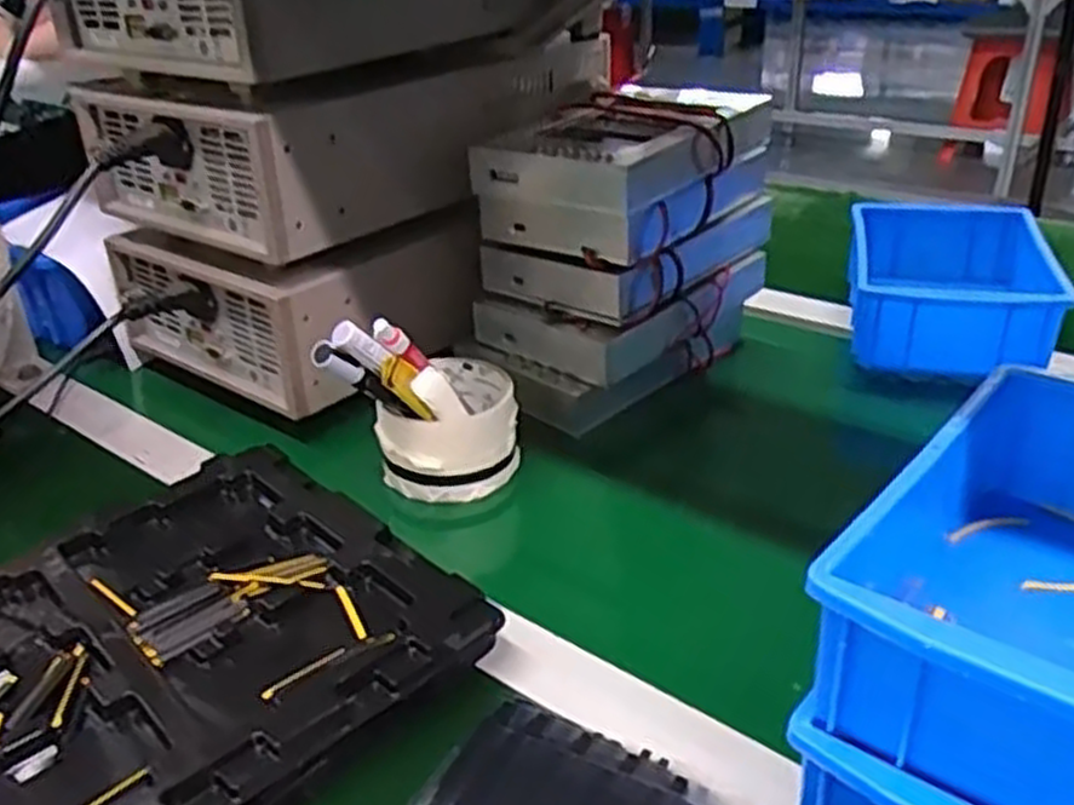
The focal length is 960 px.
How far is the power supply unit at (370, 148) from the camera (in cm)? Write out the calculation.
Endpoints: (79, 128), (608, 80)
True span ≈ 38.6 cm
Span in pixels = √((608 - 79)² + (128 - 80)²) = 531 px
Distance = focal length × true span / span in pixels = 960 × 38.6 / 531 = 69.8 cm
